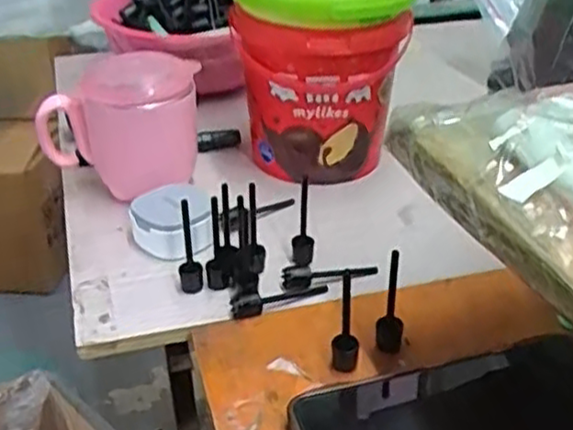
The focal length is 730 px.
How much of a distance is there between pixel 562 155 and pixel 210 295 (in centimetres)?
24.0

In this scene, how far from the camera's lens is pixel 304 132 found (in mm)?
544

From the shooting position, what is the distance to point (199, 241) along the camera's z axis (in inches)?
19.27

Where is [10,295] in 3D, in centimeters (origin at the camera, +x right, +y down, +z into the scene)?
(-59.8, 17.4, 159.5)

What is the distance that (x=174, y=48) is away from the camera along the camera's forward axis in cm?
62.3

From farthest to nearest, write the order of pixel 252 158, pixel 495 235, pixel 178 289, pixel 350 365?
1. pixel 252 158
2. pixel 178 289
3. pixel 350 365
4. pixel 495 235

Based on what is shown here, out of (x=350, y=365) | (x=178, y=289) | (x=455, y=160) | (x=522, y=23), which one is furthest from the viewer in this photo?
(x=522, y=23)

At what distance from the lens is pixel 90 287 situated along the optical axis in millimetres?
455

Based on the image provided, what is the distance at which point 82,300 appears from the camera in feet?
1.453

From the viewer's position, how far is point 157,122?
522 millimetres

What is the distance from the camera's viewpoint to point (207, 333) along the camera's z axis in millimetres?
421

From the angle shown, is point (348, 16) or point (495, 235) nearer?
point (495, 235)

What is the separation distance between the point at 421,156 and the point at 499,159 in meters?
0.043

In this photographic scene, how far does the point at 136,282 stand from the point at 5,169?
1021 mm

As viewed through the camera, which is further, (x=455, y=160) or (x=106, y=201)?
(x=106, y=201)

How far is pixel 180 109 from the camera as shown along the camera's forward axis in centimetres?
52.0

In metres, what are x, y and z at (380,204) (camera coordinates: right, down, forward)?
(0.070, -0.008, 0.538)

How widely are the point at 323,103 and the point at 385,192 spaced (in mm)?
84

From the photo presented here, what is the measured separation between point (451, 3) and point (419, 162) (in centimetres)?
76.4

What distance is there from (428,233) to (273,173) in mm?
131

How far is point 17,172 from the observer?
1393 mm

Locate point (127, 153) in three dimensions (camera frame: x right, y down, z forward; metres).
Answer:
(-0.120, -0.046, 0.555)

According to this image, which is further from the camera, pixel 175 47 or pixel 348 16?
pixel 175 47
